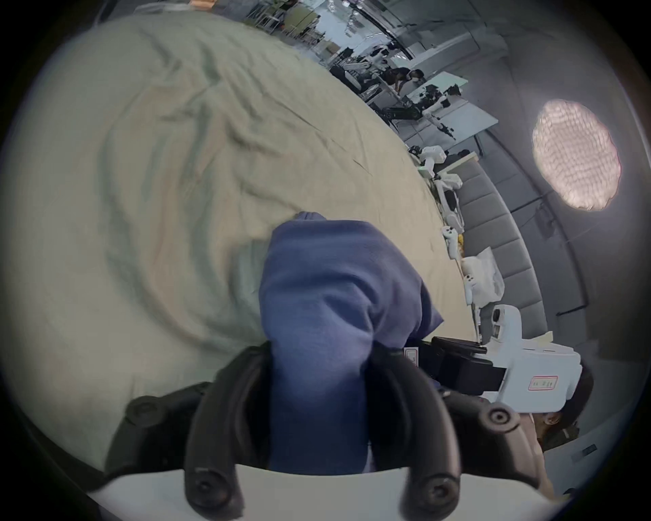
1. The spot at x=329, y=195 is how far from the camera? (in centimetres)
19.5 cm
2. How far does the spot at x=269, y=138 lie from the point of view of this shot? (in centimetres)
16.0 cm
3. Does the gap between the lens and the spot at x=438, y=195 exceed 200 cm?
no
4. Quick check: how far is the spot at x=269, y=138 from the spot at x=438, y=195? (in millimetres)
875 mm
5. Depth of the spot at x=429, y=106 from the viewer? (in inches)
67.8 in
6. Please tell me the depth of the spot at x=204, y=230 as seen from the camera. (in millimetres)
97 mm
